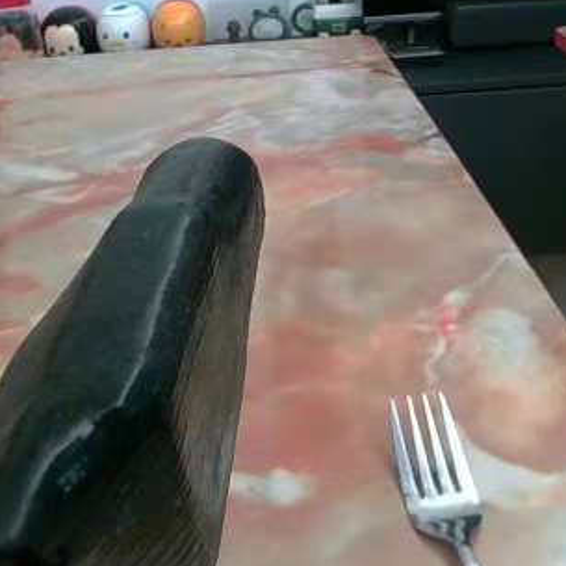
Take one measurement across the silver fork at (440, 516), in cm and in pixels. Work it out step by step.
True span ~ 2.5 cm
Opposite edges: (412, 526), (481, 504)
Apparent span = sqrt((481 - 412)**2 + (526 - 504)**2) = 72 px
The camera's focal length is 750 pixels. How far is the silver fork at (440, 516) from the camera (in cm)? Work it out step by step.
Depth = focal length * true span / apparent span = 750 * 2.5 / 72 = 26.0 cm
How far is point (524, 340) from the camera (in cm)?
33.6
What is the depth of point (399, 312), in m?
0.362
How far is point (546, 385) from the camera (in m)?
0.307
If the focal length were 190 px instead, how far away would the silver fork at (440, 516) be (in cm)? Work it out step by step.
Depth = focal length * true span / apparent span = 190 * 2.5 / 72 = 6.6 cm
